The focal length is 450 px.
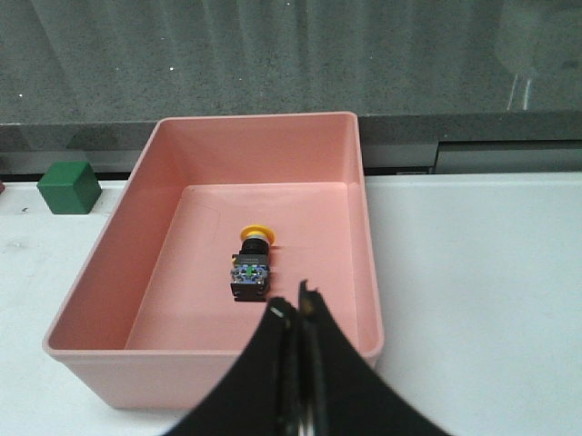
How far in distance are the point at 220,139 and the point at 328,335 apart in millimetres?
480

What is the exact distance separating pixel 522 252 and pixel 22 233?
0.582 meters

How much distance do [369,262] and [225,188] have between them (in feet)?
0.960

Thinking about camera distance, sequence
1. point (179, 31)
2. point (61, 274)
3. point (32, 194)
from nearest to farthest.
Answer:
point (61, 274) → point (32, 194) → point (179, 31)

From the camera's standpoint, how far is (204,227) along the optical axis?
53.7cm

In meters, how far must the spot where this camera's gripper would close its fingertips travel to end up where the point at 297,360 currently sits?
0.023

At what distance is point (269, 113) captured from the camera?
0.557 m

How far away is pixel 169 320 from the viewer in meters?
0.441

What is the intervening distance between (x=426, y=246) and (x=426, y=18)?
0.457 metres

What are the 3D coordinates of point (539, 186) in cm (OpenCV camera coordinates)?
(31.1, -2.6, 55.9)

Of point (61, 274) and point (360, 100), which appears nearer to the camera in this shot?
point (61, 274)

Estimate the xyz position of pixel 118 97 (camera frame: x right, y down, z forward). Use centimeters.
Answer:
(-23.0, -14.9, 61.1)

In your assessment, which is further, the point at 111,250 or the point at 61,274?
the point at 61,274

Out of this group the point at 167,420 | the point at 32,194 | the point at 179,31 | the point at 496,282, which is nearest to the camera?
the point at 167,420

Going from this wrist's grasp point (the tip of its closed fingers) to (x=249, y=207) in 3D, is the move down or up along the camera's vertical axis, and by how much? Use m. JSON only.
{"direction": "up", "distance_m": 0.032}

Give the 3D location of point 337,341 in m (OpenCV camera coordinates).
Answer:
(0.010, 0.026, 0.088)

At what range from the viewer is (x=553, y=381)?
1.235 feet

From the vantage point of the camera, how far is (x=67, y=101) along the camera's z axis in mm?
611

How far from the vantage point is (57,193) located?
21.75 inches

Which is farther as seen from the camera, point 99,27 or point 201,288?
point 99,27

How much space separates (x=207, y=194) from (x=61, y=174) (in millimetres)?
180

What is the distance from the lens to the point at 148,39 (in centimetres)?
76.7

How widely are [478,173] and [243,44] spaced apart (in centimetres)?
41.6

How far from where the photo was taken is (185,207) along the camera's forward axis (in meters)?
0.566

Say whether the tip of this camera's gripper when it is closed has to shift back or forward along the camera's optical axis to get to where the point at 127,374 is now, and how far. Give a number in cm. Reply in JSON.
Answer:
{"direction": "forward", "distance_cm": 21.2}

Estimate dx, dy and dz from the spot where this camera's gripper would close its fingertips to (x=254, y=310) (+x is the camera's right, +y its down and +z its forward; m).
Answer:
(-0.037, 0.070, 0.329)

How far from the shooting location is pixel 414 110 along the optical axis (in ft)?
1.776
